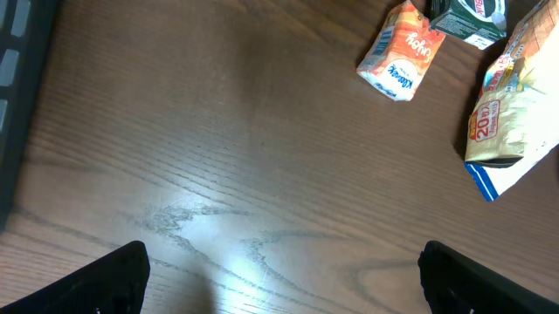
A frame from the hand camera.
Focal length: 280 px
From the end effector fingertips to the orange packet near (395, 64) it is 212 mm.
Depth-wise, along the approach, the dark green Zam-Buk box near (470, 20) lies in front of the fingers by 195 mm.
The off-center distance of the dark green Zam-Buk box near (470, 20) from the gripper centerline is 160 mm to the right.
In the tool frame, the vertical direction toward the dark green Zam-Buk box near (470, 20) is up.
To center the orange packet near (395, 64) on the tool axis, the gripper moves 98 mm to the right and 37 mm up.
